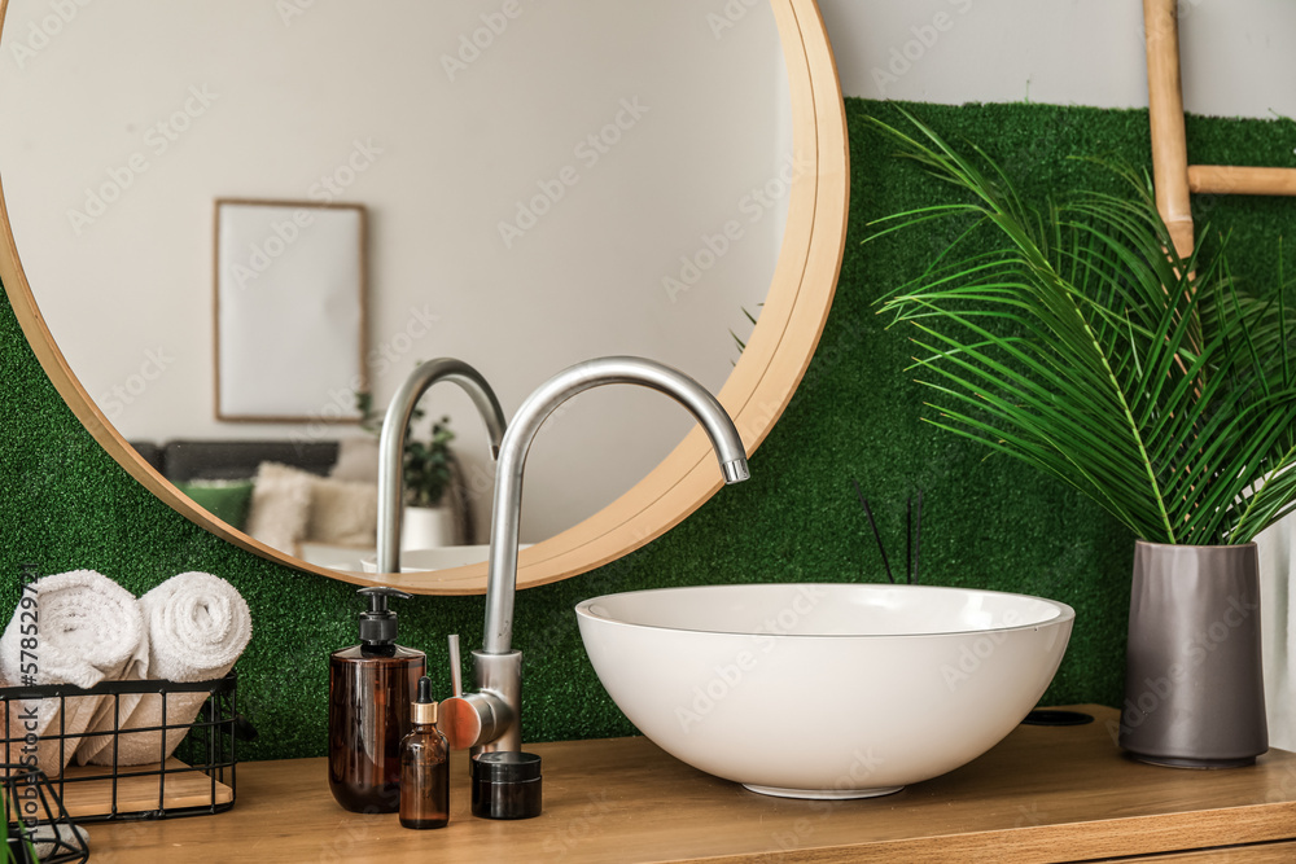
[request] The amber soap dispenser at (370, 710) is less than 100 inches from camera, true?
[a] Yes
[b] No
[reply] a
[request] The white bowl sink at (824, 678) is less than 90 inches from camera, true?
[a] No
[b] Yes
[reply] b
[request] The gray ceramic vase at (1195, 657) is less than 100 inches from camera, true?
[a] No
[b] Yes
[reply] b
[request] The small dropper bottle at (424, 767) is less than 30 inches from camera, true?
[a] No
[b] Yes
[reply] a
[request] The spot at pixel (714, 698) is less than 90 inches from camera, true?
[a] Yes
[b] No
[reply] a
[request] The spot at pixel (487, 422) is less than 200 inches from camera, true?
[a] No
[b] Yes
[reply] b
